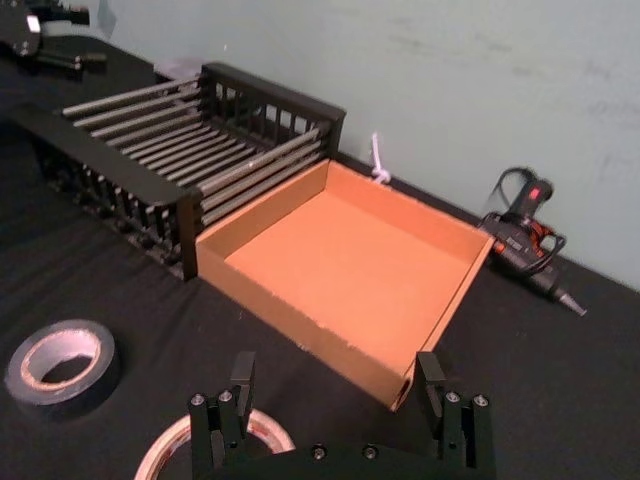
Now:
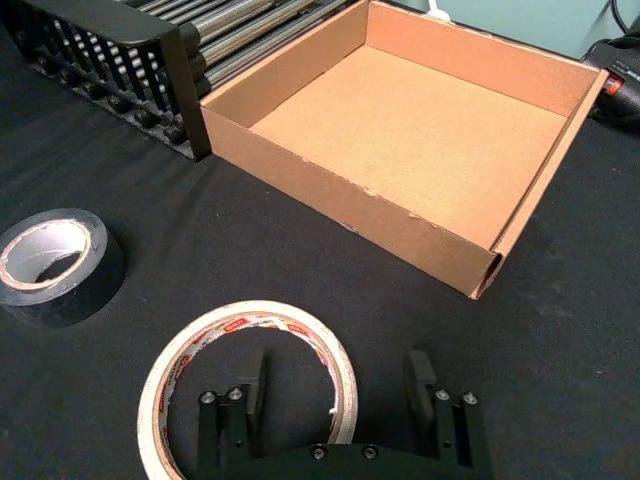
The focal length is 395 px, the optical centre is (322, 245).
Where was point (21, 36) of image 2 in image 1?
[47, 163]
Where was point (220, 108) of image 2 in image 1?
[210, 245]
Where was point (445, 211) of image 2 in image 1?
[376, 337]
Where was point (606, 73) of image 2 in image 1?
[493, 239]
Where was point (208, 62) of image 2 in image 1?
[206, 209]
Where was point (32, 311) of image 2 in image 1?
[46, 408]
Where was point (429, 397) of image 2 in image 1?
on the gripper
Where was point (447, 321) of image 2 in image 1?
[372, 427]
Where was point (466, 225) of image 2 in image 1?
[391, 349]
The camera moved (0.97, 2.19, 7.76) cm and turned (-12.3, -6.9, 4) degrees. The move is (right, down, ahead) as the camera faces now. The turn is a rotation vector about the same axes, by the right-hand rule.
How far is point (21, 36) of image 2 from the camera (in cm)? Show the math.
Match in image 1: (47, 163)
Lens distortion: small
Corrected for the turn = (47, 163) rotated by (12.3, 6.9, -4) degrees = (90, 97)
Disparity in x = 90 − 21 = 69 px
Pixels from centre = 90 − 322 = -232 px
Depth = (focal length × move right − pixels from centre × move ahead) ÷ disparity = (395 × 0.97 − (-232) × 7.76) ÷ 69 = (383.15 − (-1800.32)) ÷ 69 = 2183.47 ÷ 69 = 31.6 cm
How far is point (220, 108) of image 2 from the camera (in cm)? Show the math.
Match in image 1: (210, 245)
Lens distortion: small
Corrected for the turn = (210, 245) rotated by (12.3, 6.9, -4) degrees = (256, 166)
Disparity in y = 166 − 108 = 58 px
Pixels from centre = 166 − 245 = -79 px
Depth = (focal length × move down − pixels from centre × move ahead) ÷ disparity = (395 × 2.19 − (-79) × 7.76) ÷ 58 = (865.05 − (-613.04)) ÷ 58 = 1478.09 ÷ 58 = 25.5 cm
